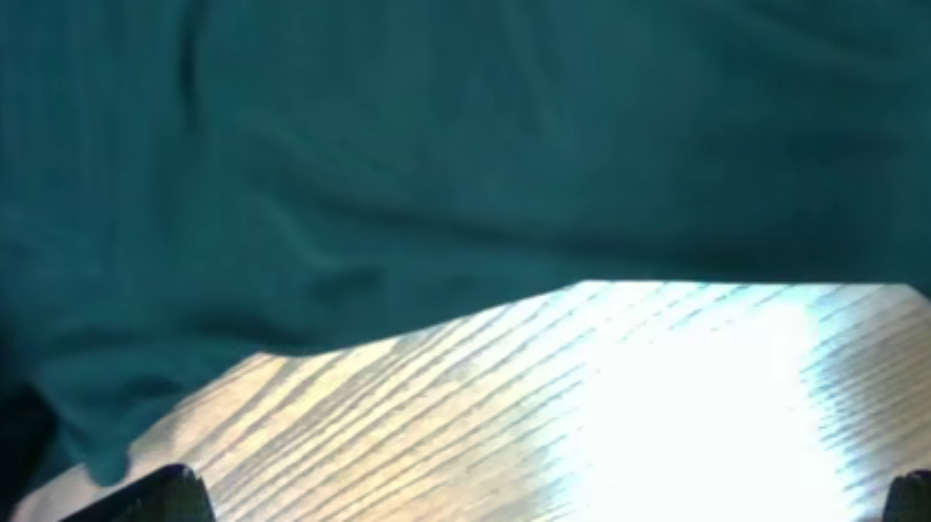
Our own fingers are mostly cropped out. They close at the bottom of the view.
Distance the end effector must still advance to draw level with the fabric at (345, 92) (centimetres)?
Close to 22.4 cm.

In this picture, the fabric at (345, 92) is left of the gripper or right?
Should be left.

